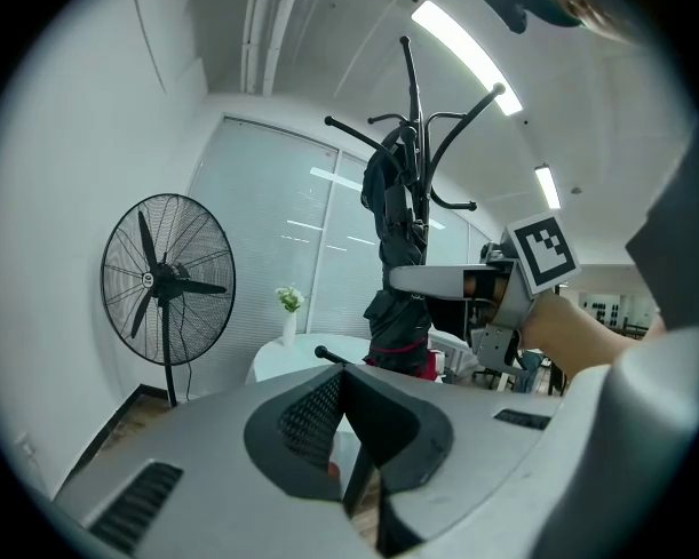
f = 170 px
Prompt: What depth would a depth sensor at the camera report for the surface at 203,220? Answer in cm.
Response: 60.0

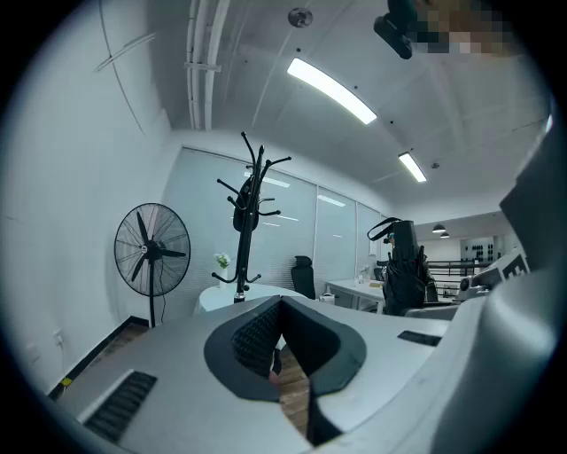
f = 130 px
Prompt: What depth would a depth sensor at the camera report for the surface at 382,256? Answer in cm.
Response: 309.0

